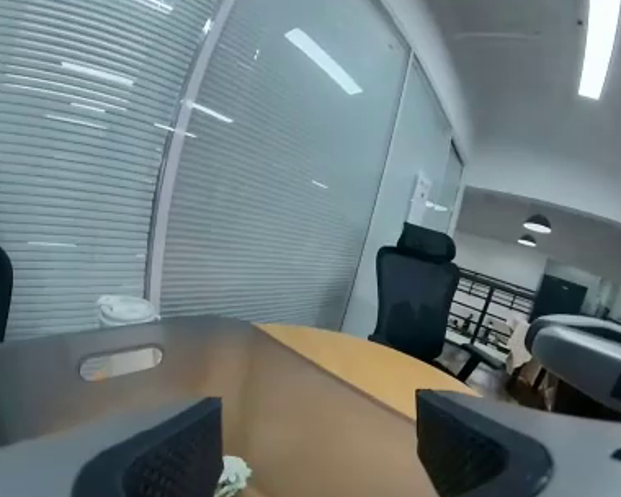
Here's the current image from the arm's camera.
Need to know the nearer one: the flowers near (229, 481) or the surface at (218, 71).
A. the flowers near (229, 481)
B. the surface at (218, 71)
A
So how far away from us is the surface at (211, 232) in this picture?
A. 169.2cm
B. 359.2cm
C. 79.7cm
C
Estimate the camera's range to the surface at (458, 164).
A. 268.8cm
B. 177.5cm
A
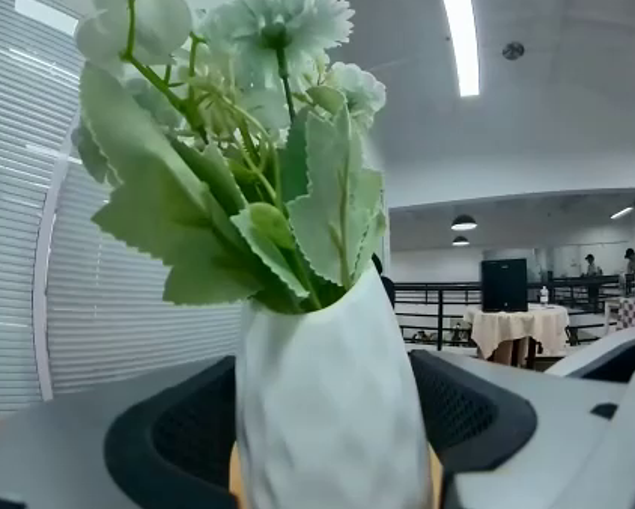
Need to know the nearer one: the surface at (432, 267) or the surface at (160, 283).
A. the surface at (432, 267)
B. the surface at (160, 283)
B
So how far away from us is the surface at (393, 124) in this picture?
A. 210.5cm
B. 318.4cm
B
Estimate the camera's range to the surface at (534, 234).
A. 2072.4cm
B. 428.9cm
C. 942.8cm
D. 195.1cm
B
